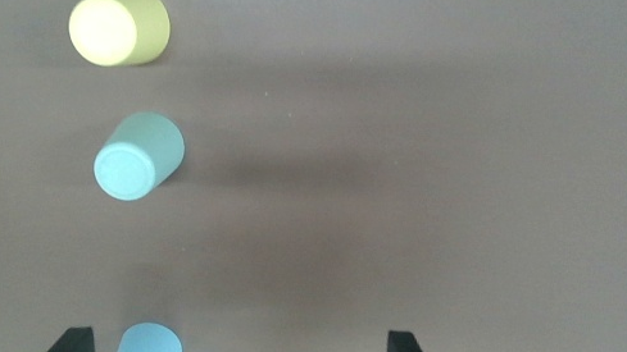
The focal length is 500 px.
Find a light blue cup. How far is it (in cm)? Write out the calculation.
Pixel: (142, 150)
Edge pixels: (114, 132), (162, 180)
Size in the image = √((162 - 114)² + (180 - 132)²) = 68 px
True size ≈ 6.4 cm
Distance = focal length · true size / size in the image = 500 · 6.4 / 68 = 47.1 cm
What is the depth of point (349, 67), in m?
0.49
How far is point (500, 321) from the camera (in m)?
0.58
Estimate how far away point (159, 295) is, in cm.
58.7
